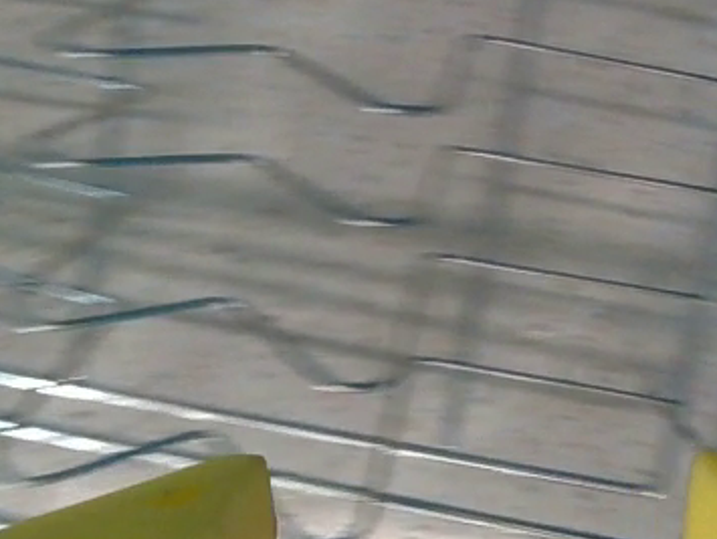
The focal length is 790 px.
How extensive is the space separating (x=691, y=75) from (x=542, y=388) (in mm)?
108

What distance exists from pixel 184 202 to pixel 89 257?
36 mm

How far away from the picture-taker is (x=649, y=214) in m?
0.234

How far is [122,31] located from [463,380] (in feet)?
0.498

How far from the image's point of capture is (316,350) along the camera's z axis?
257 millimetres

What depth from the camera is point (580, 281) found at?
24.1 cm

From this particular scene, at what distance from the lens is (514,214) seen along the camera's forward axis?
0.240 m

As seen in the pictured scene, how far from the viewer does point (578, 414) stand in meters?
0.248

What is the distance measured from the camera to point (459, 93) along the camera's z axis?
237 mm

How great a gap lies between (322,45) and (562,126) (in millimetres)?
78

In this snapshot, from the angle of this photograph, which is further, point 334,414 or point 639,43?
point 334,414

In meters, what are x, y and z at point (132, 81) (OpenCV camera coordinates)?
(-0.069, -0.059, 0.252)

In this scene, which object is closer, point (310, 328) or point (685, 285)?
point (685, 285)

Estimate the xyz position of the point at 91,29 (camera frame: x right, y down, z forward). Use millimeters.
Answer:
(-82, -75, 251)

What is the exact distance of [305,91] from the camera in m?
0.244

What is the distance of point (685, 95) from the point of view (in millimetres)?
226

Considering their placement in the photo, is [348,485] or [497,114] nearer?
[497,114]

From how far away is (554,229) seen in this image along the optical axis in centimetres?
23.9

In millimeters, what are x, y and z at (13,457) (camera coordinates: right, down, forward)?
(-111, 60, 279)

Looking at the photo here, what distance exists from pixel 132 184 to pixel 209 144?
0.091 feet

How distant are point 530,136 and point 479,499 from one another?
11.7 cm
